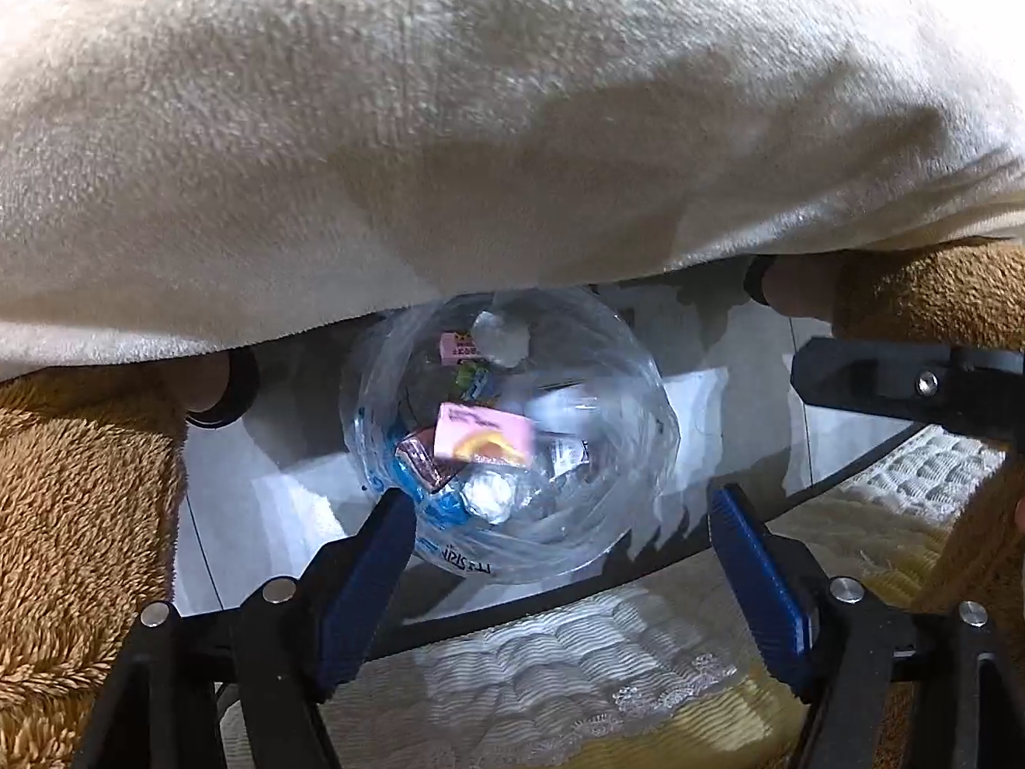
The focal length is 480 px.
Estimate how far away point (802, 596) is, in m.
0.074
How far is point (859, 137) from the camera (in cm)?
11.1
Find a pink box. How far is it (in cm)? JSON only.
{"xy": [484, 434], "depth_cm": 45.4}
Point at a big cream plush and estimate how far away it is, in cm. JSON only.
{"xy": [486, 112], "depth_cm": 8.0}
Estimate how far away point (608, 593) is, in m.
0.421
